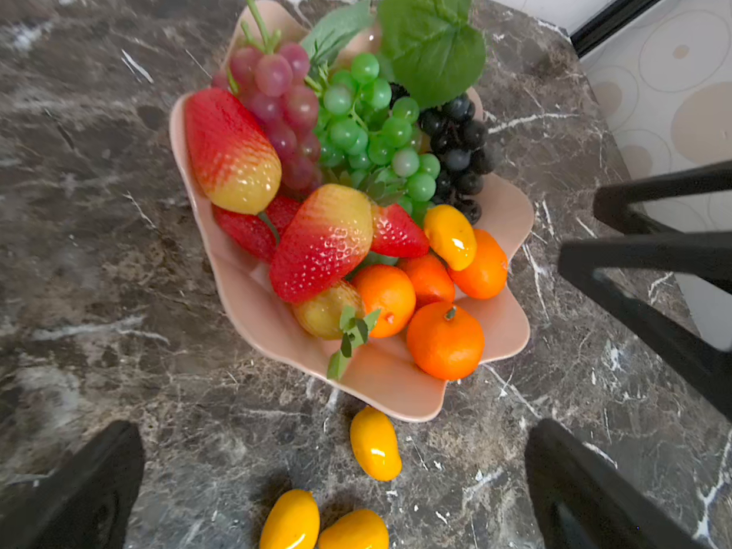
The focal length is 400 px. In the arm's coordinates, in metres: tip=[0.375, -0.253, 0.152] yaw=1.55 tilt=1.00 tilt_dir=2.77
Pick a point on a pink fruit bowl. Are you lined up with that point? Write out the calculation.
Pink fruit bowl: at (382, 379)
Spot straight below the gripper: (199, 435)
Error right in the picture ≈ 0.081 m
Error up in the picture ≈ 0.024 m
Picture right, in the arm's axes = (cos(yaw), sin(yaw)) = (cos(1.55), sin(1.55)) = (0.021, 1.000)
Picture up, in the arm's axes = (-sin(yaw), cos(yaw)) = (-1.000, 0.021)
Move = error right × picture right + error up × picture up = 0.081 × (0.021, 1.000) + 0.024 × (-1.000, 0.021) = (-0.022, 0.082) m
Target = tip + move = (0.375, -0.253) + (-0.022, 0.082) = (0.353, -0.171) m
Distance to move = √((-0.022)² + 0.082²) = 0.085 m
Lined up (within 0.02 m)? 0.085 ≥ 0.02, so no
